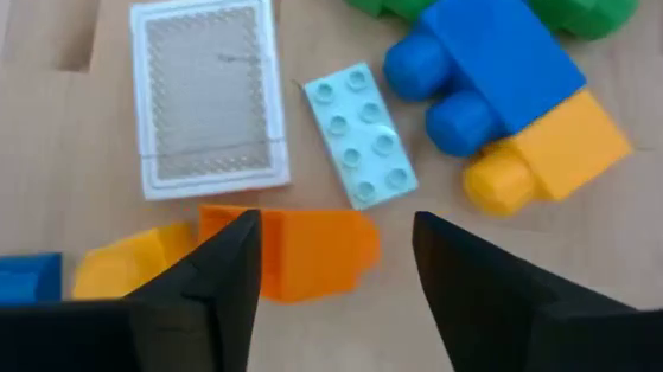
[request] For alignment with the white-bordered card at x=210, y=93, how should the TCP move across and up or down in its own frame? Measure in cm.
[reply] Left by 5.2 cm, up by 2.5 cm
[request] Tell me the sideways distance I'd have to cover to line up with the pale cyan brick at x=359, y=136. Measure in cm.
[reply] Right by 1.3 cm
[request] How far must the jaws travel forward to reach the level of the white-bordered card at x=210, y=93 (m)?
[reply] 0.073 m
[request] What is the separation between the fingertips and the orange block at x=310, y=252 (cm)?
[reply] 2.9 cm
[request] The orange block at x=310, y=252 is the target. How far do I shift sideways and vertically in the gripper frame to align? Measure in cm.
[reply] Left by 0.9 cm, down by 2.0 cm
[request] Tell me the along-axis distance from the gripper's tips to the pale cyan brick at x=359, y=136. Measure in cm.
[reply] 6.9 cm
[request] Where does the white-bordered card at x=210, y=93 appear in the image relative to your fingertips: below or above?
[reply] Above
